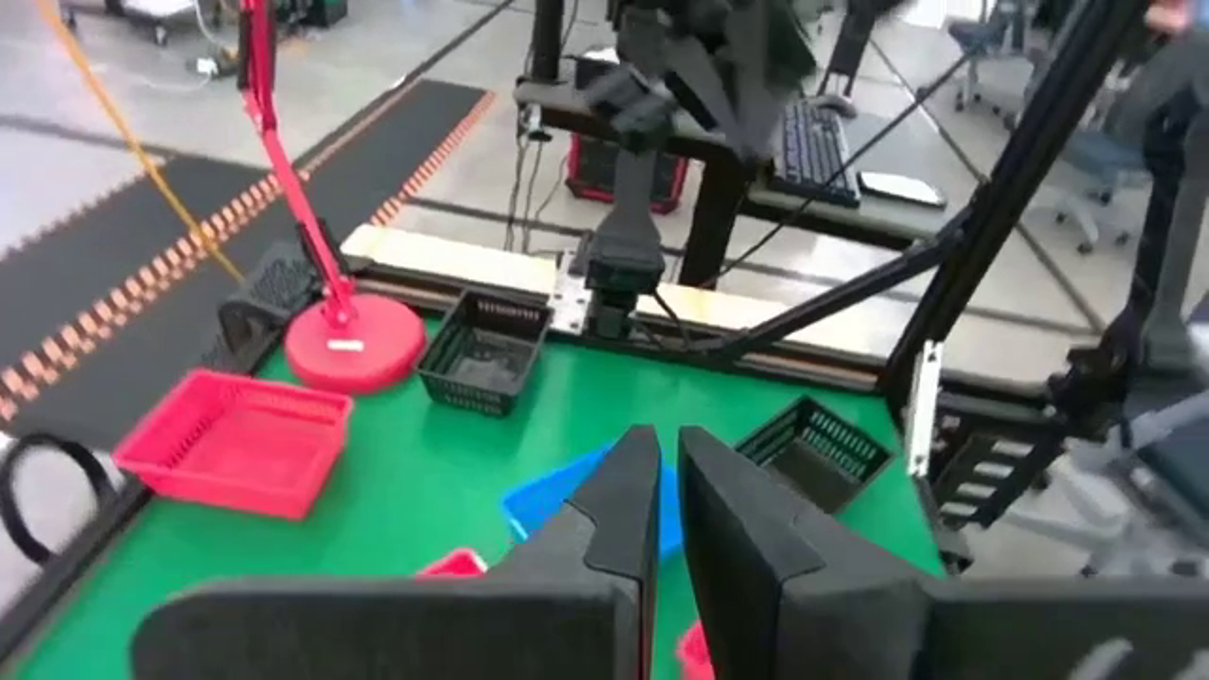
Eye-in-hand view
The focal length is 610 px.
### The black basket located at (x=476, y=365) narrower than 2 inches? Format: JSON
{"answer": false}

### Locate the blue basket located at (x=535, y=499) first; is the red basket located at (x=237, y=444) on its left or right side in the image? Format: JSON
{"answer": "left"}

### Moving the black basket located at (x=476, y=365) horizontally to reach the red basket located at (x=237, y=444): right or left? Format: JSON
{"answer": "left"}

### Which is it in the photo: is the blue basket located at (x=535, y=499) up or down from the black basket located at (x=476, y=365)? Format: JSON
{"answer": "down"}

